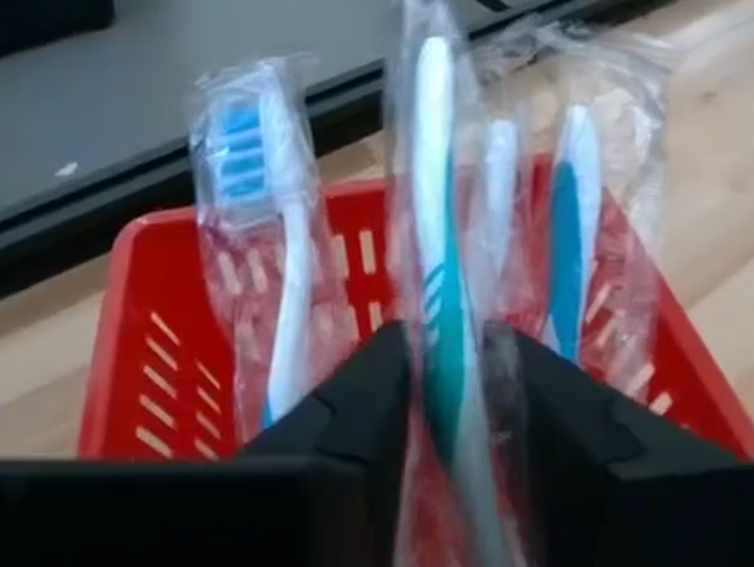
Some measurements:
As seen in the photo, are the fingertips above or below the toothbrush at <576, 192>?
below

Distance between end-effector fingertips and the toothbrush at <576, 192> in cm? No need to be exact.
4

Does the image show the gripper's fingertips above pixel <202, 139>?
no

